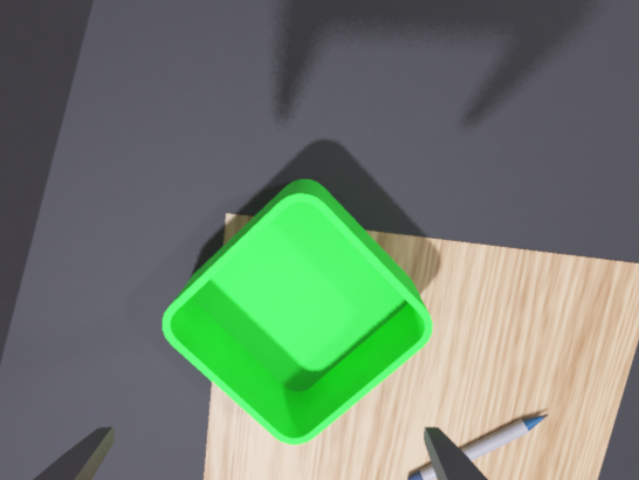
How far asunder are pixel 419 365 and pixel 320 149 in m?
0.148

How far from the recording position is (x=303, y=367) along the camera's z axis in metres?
0.318

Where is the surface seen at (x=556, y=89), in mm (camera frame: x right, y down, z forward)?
(130, -83, 278)

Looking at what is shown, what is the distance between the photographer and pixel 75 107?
28.2 cm

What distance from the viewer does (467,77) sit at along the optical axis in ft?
0.909

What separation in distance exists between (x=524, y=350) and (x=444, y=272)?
0.074 m

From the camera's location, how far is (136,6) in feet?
0.879

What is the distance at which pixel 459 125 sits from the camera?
0.284 metres

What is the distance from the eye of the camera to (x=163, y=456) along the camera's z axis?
34.0cm

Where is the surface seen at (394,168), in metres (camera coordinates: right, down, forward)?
(0.043, -0.041, 0.290)

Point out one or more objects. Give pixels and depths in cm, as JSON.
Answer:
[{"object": "tray", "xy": [299, 314], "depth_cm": 30.9}, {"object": "pen", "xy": [481, 447], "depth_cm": 32.7}]

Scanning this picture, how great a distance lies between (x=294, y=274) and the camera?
0.303 m

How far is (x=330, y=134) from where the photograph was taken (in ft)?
0.935

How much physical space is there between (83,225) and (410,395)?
0.224m

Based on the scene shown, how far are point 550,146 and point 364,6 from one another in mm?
129
